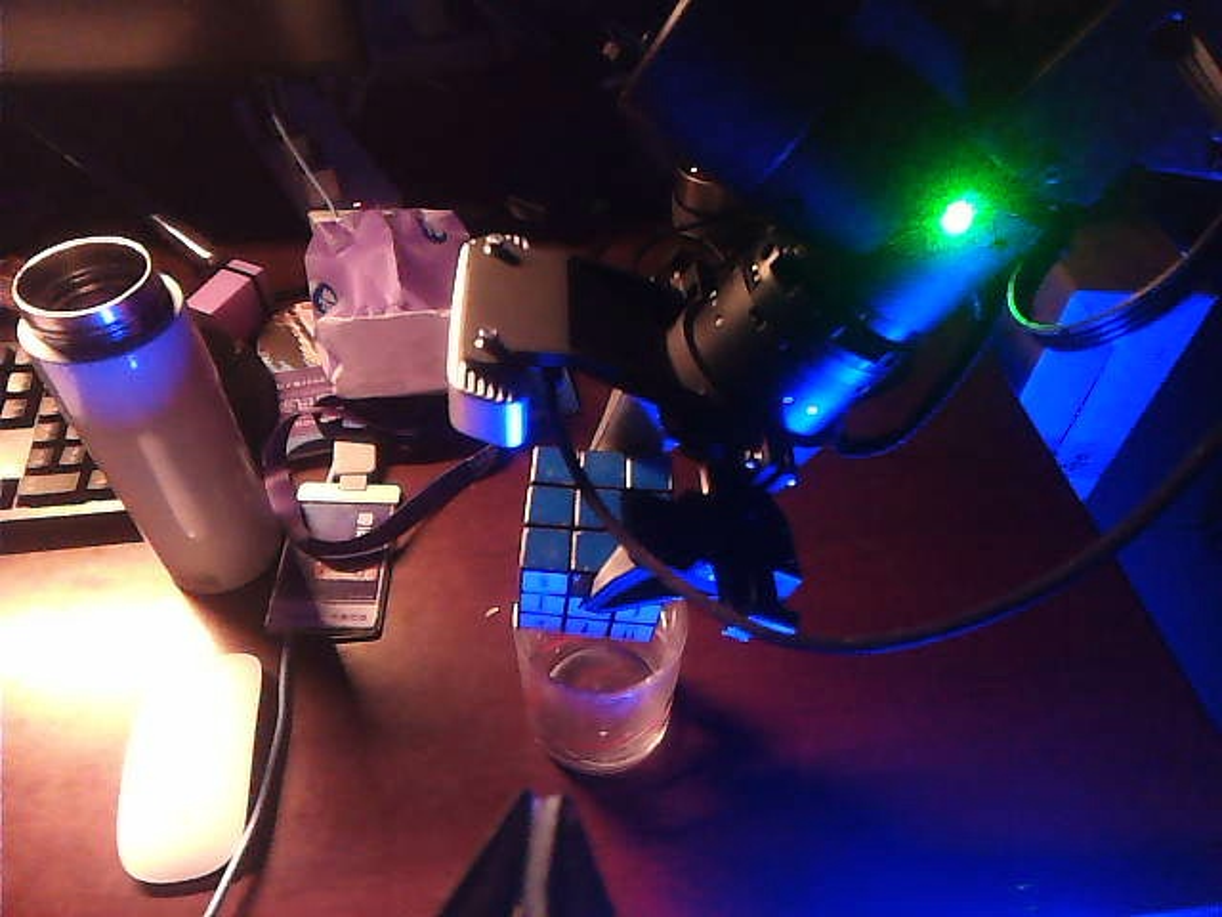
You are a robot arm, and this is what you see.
To move the white mouse toward the frame edge it is already nearest, should the wrist yaw right or left?
A. left
B. right
=> B. right
Working up from the photo's lower edge, would the tall bottle at <107, 333> be met sooner than the white mouse?
A. no
B. yes
=> A. no
Which way does the white mouse travel if it's shoved inward, toward the photo's middle, left or right?
A. left
B. right
=> B. right
